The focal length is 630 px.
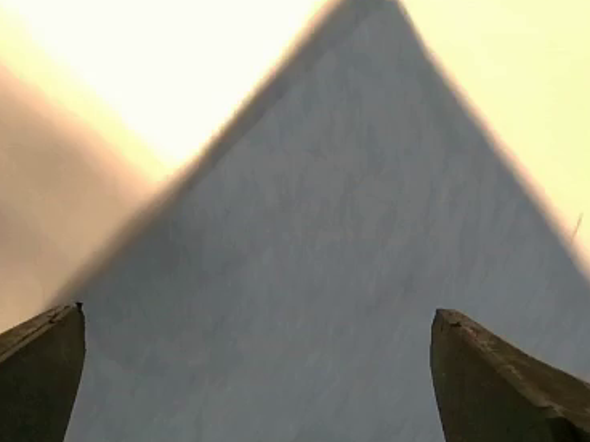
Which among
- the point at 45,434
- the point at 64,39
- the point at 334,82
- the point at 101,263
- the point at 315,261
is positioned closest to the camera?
the point at 45,434

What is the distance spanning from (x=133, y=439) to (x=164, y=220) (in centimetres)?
11.5

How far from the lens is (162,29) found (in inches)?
10.55

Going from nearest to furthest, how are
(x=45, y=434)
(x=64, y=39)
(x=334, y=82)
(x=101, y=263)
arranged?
(x=45, y=434) → (x=64, y=39) → (x=101, y=263) → (x=334, y=82)

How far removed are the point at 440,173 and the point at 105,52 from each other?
0.18m

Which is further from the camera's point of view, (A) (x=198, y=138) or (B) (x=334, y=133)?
(B) (x=334, y=133)

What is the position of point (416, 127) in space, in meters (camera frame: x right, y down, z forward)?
(0.062, -0.048, 0.328)

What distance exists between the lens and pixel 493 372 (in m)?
0.10

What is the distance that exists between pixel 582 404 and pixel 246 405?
0.26 m

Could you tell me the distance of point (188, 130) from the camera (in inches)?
11.13

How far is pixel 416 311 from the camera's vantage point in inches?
14.08

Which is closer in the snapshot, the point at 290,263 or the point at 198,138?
the point at 198,138

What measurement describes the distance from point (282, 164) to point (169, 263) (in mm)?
72

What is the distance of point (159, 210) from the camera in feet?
0.94

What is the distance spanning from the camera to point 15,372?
110 millimetres

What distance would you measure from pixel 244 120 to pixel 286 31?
44 millimetres

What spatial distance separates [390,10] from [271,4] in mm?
61

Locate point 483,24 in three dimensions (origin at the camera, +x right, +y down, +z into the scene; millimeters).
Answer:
(97, -101, 330)

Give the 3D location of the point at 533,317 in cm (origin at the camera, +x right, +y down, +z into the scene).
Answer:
(15.0, 6.1, 39.8)

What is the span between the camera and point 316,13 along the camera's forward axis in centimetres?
29.3

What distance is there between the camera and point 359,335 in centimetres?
34.6

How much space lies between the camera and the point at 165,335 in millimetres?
301

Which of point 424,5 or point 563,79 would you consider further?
point 563,79
